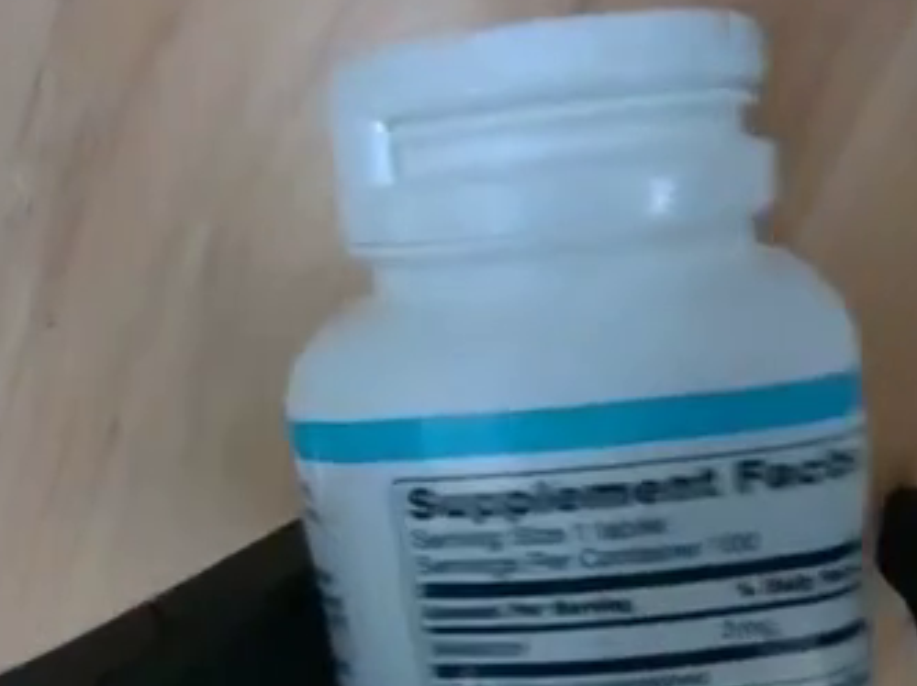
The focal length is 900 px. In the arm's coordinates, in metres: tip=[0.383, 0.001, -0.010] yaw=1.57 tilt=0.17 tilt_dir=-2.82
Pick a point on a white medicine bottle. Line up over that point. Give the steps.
White medicine bottle: pixel (582, 502)
Where the gripper would land: (644, 529)
Offset right in the image ~ -0.006 m
Offset up in the image ~ 0.015 m
Image right, in the arm's axes = (cos(yaw), sin(yaw)) = (cos(1.57), sin(1.57)) = (0.001, 1.000)
Image up, in the arm's axes = (-sin(yaw), cos(yaw)) = (-1.000, 0.001)
Move = offset right * image right + offset up * image up = -0.006 * (0.001, 1.000) + 0.015 * (-1.000, 0.001) = (-0.015, -0.006) m
New position = tip + move = (0.383, 0.001) + (-0.015, -0.006) = (0.368, -0.005) m
Length of the move = sqrt((-0.015)**2 + (-0.006)**2) = 0.016 m
Already lined up (within 0.02 m)? 0.016 < 0.02, so yes
